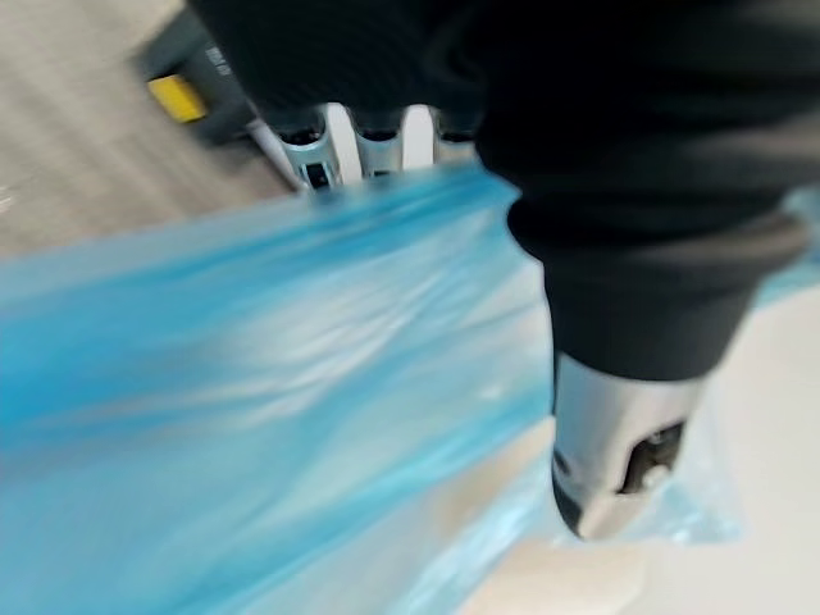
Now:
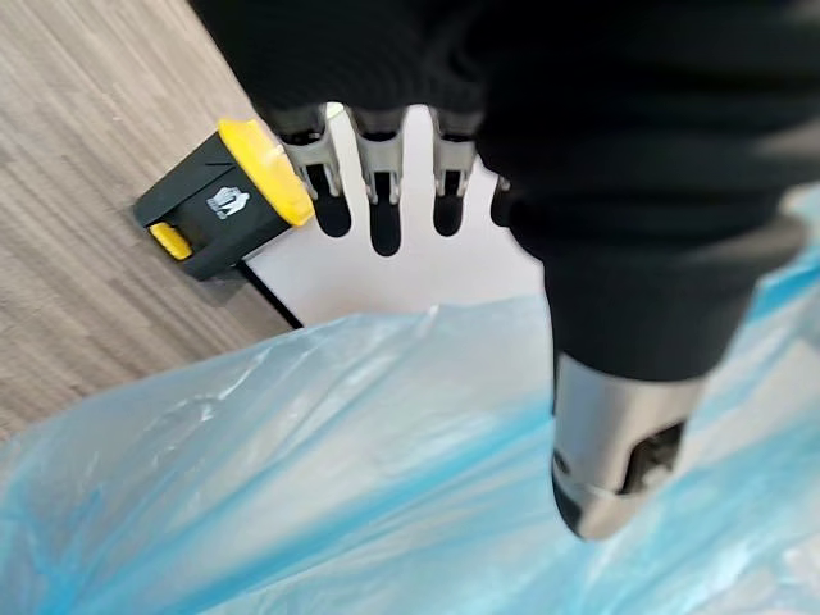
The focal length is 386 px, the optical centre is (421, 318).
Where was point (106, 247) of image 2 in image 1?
[109, 102]
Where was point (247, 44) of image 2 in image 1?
on the gripper
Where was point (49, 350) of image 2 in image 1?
[66, 205]
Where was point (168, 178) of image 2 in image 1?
[166, 23]
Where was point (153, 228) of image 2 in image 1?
[155, 84]
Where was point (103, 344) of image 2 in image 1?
[117, 204]
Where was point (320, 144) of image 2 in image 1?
on the gripper
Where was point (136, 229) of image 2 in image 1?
[137, 84]
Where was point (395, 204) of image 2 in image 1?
moved
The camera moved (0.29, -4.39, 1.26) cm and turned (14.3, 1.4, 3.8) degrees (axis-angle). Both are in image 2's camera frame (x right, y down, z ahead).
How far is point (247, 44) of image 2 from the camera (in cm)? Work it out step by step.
In image 1: it moves with the camera, so can't triangulate
Depth ≈ 5.7 cm
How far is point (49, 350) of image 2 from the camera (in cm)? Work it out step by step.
In image 1: (66, 205)
Lens distortion: small
Corrected for the turn = (66, 205) rotated by (-14.3, -1.4, -3.8) degrees = (57, 326)
Parallax in y = 326 - 350 = -24 px
Pixels from centre = 326 - 318 = 8 px
Depth = (focal length · move down - pixels from centre · move ahead) / parallax = (386 · (-4.39) - 8 · 1.26) / (-24) = (-1694.54 - 10.08) / (-24) = -1704.62 / (-24) = 71.0 cm
